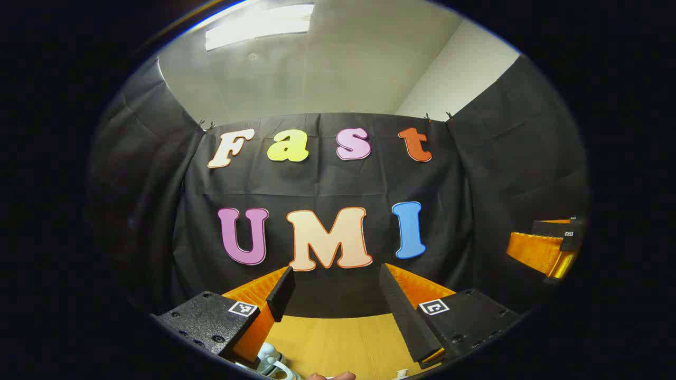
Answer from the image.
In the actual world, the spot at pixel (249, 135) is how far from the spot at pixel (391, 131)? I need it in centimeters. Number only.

86.9

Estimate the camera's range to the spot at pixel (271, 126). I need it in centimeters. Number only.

91.8

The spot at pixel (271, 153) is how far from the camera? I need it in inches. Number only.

32.8

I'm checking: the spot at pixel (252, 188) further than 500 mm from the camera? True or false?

True.

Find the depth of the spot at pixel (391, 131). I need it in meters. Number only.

0.927

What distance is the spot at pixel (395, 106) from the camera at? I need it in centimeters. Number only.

229.4

